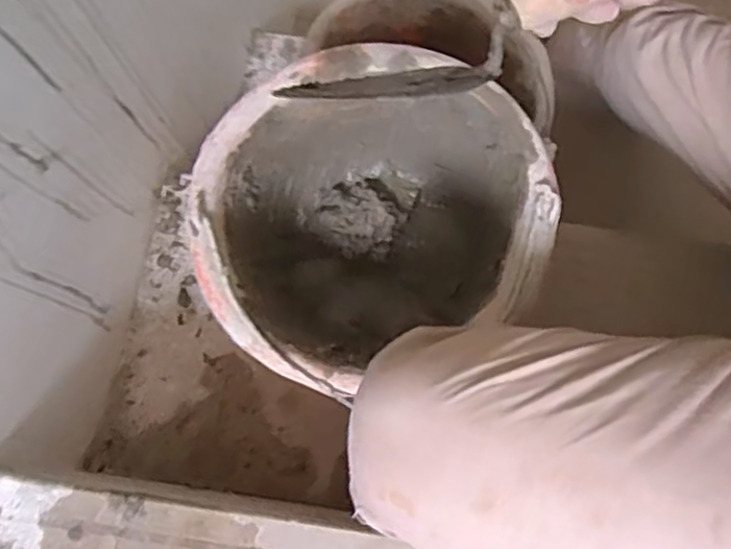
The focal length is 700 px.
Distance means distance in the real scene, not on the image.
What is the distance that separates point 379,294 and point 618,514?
0.322 meters

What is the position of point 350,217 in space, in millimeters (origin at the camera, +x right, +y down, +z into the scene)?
(-12, -49, 601)

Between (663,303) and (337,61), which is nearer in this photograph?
(337,61)

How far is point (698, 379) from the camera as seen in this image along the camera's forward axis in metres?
0.354

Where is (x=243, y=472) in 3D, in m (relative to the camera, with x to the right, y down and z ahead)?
(-0.103, 0.168, 0.600)

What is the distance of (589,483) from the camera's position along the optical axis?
1.096 ft

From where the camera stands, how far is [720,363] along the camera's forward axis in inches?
14.22

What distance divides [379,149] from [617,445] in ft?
1.136

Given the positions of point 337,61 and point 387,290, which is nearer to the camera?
point 337,61

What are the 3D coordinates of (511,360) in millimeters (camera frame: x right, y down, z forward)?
(78, 46, 370)

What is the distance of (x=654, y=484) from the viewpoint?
329 millimetres

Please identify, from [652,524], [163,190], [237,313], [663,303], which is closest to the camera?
[652,524]

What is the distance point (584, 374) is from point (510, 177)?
193 millimetres

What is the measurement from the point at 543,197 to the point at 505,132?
6.0 cm

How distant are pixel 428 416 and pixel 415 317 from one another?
25.5 centimetres

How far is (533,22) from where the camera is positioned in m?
0.406

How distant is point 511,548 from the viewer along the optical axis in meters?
0.342

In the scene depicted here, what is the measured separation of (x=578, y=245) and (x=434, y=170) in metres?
0.150

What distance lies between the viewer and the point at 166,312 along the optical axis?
637 millimetres

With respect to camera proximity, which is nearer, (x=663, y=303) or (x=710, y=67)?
(x=710, y=67)

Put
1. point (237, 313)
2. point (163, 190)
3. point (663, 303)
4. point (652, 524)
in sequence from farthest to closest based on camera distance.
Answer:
point (163, 190) > point (663, 303) > point (237, 313) > point (652, 524)

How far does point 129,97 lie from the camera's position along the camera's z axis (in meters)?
0.581

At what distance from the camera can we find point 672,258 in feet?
2.013
